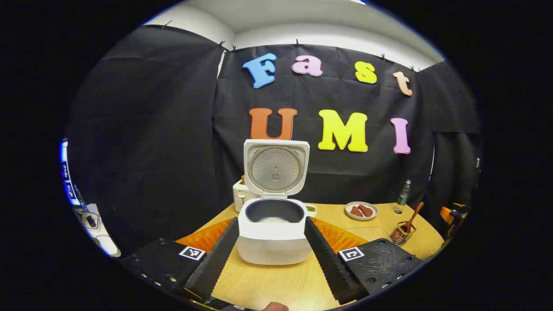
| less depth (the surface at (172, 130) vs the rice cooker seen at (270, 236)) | the rice cooker seen at (270, 236) |
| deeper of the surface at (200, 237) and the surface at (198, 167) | the surface at (198, 167) |
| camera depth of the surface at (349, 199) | 83.3 centimeters |
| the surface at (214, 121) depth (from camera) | 90.3 centimeters |
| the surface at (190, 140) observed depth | 74.8 centimeters |
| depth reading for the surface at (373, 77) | 72.6 centimeters |
